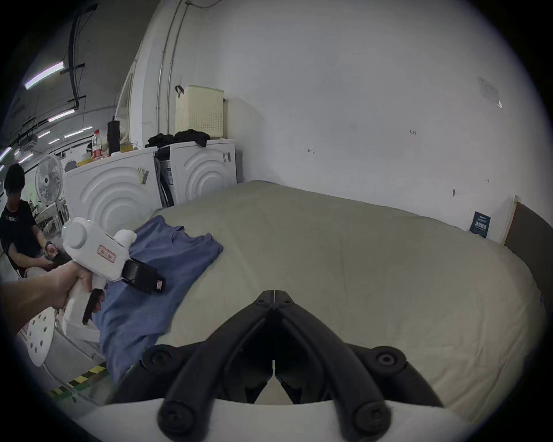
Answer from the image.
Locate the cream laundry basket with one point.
(199, 111)

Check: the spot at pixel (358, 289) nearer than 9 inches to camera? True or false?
false

